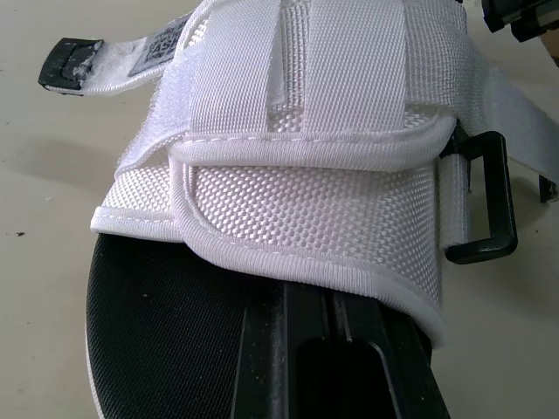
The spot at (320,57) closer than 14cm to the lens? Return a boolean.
True
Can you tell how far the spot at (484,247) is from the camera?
Approximately 9.0cm
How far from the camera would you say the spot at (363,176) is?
Approximately 7.2cm
